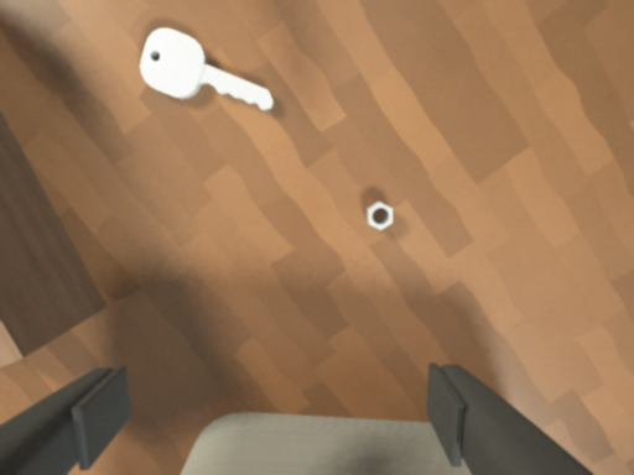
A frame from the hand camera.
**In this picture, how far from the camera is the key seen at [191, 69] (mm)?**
129

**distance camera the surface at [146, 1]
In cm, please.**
12.9

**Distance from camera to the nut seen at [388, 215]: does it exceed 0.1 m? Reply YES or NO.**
YES

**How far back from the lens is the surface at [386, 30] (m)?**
0.131

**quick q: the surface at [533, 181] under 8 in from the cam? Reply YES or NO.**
YES

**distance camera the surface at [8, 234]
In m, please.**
0.117

